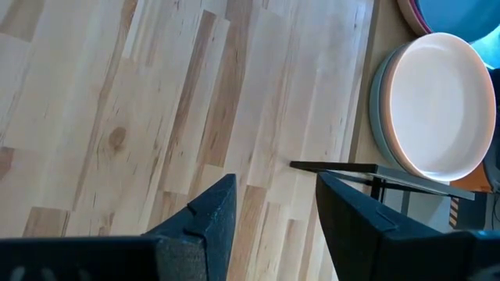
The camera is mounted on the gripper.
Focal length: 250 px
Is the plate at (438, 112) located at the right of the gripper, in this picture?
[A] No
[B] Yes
[B]
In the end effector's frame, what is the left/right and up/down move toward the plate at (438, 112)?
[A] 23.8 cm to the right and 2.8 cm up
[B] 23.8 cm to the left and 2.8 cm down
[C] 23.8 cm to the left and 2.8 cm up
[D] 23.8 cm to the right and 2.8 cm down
[D]
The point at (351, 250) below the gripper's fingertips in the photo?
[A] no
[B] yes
[B]
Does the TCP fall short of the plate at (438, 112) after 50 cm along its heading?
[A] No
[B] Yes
[A]
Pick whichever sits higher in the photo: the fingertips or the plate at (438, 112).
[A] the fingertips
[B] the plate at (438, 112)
[B]
